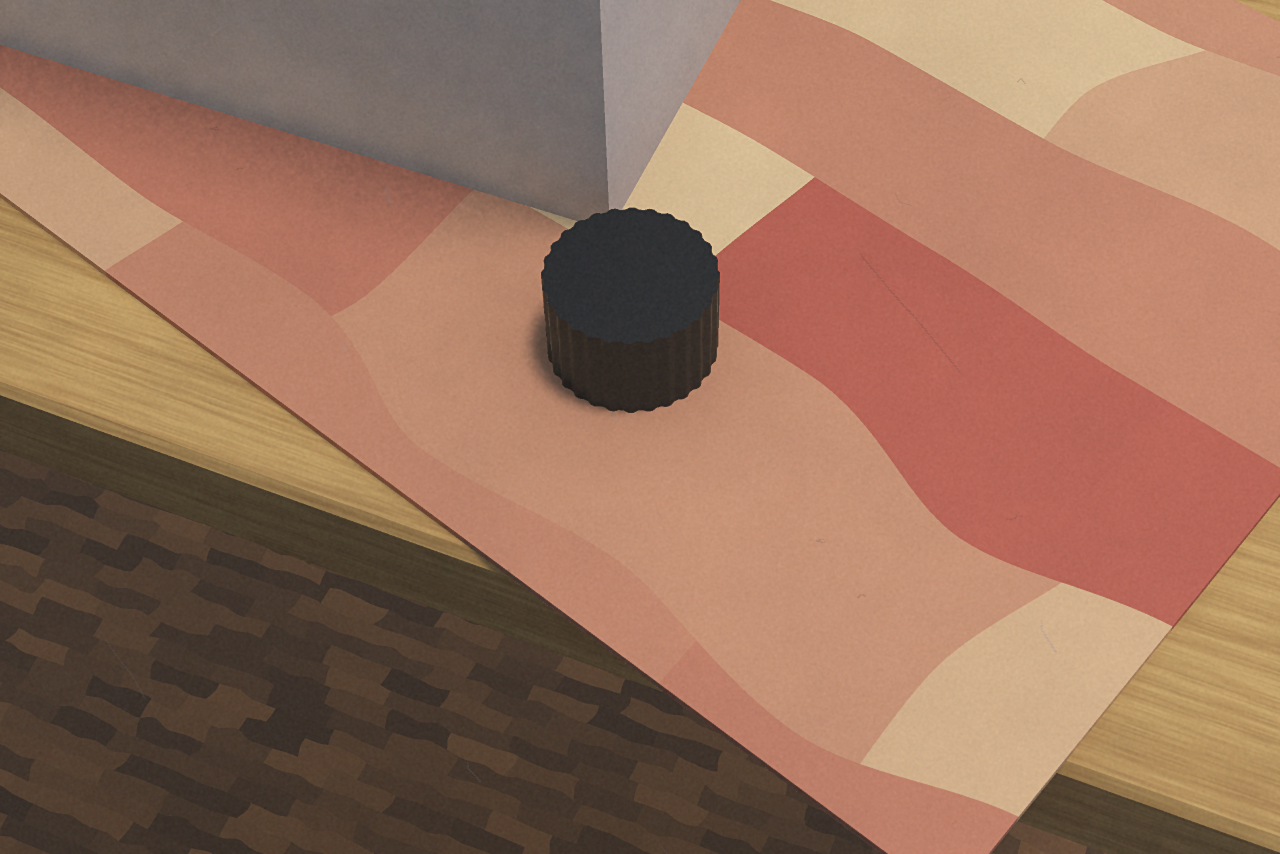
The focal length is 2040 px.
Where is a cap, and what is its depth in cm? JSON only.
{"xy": [631, 309], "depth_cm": 40.7}
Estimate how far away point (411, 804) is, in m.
1.26
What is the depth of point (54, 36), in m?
0.48
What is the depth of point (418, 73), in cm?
43.4
